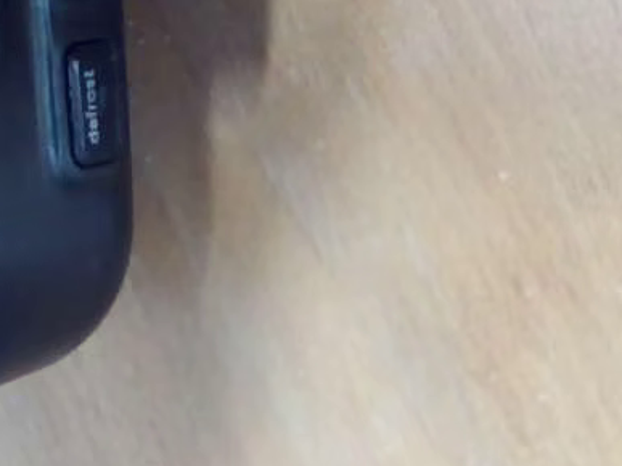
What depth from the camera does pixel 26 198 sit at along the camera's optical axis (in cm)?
29.4

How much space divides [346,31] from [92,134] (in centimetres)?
7.3

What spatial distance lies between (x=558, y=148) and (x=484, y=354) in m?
0.058

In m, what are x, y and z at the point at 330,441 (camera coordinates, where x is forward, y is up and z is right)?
(0.349, -0.062, 0.006)

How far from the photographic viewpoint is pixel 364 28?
1.065 feet

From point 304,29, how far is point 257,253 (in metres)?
0.065

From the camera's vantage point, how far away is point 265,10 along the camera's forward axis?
33.9 cm

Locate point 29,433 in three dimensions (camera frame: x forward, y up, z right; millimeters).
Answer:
(418, -71, -100)

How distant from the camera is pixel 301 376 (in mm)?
352

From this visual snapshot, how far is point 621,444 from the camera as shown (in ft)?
0.992

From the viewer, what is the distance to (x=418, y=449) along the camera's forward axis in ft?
1.096

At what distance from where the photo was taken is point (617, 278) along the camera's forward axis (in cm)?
29.7

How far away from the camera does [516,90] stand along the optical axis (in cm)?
30.5

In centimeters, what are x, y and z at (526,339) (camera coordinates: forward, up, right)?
(31.2, -2.8, 5.7)

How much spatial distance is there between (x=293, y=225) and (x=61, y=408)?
0.119 meters

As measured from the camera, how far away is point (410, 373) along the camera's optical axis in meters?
0.332

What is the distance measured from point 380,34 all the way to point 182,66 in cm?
6.6

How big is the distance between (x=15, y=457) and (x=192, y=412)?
0.086 metres
